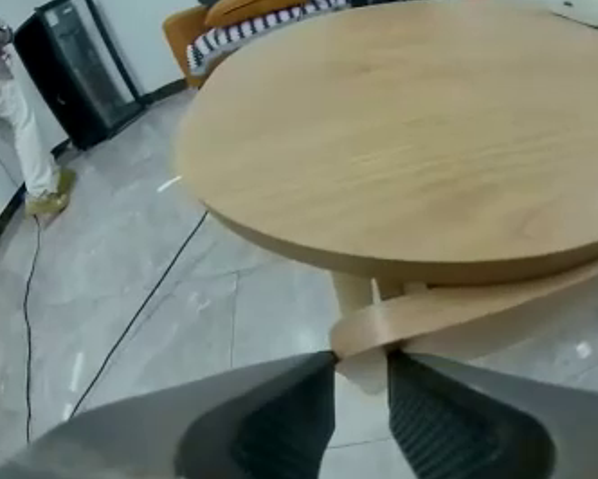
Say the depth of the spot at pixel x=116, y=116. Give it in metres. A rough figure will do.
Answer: It's 1.78 m away.
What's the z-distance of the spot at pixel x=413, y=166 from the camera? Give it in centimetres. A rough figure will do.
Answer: 10 cm or so.
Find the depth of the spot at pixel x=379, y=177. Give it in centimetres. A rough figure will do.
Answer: Its depth is about 11 cm.
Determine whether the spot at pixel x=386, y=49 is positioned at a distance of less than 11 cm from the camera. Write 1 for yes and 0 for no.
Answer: 0
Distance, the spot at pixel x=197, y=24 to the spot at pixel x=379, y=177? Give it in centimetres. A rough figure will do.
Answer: It comes to 169 cm.
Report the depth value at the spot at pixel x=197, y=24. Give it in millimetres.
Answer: I'd estimate 1210 mm.
